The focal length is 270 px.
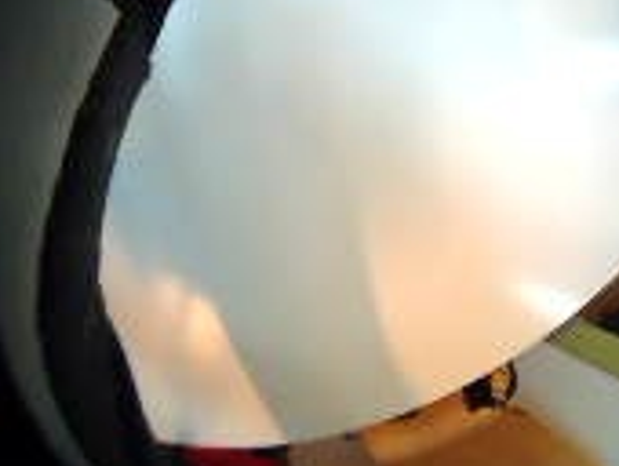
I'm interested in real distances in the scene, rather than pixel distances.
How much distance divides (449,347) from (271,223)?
107 mm

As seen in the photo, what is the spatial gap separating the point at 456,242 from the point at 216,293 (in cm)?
10.3

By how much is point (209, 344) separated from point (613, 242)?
0.266 m

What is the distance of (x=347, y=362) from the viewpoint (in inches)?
4.98

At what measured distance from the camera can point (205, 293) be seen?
115 millimetres

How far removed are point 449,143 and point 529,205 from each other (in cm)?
6.1

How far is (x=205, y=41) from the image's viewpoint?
0.085m

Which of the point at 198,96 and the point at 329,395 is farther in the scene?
the point at 329,395

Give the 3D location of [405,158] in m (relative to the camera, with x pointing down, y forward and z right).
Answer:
(-0.029, 0.100, 0.037)

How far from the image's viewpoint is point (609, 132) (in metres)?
0.103

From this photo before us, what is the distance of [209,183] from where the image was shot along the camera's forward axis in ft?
0.332

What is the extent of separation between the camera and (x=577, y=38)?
0.083 metres

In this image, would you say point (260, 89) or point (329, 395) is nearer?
point (260, 89)

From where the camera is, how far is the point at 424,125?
0.097 metres

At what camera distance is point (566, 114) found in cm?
9.7

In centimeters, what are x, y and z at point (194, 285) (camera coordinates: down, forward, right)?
(2.2, 11.4, -4.6)

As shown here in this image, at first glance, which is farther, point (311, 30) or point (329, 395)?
point (329, 395)

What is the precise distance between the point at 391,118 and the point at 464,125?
0.034 m

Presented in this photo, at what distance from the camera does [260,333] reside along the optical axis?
11.9 centimetres

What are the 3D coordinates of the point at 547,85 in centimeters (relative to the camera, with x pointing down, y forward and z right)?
(-7.3, 9.2, 12.2)

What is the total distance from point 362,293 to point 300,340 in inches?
1.33
